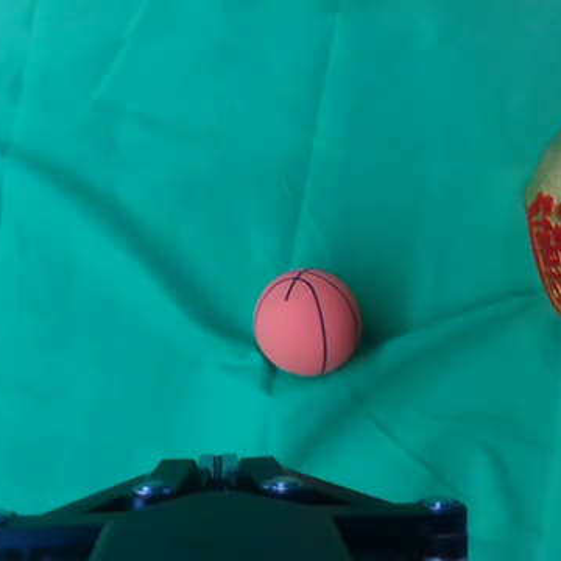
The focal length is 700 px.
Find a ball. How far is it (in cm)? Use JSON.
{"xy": [307, 314], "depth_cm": 37.5}
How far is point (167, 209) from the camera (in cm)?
42.6
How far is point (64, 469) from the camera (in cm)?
42.4
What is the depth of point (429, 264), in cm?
42.7
